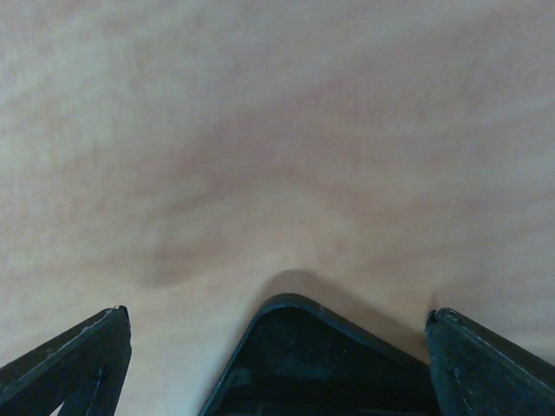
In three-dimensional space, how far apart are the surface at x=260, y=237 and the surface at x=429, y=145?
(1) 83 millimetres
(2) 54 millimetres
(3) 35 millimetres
2
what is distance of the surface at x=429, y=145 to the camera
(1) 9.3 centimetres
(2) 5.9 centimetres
1
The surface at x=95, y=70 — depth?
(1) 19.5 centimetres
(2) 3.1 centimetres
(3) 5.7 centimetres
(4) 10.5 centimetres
4
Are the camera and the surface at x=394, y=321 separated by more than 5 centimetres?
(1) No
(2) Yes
2
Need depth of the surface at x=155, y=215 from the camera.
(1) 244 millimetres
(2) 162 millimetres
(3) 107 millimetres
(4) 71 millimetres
3
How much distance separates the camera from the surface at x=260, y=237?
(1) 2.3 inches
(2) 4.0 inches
2
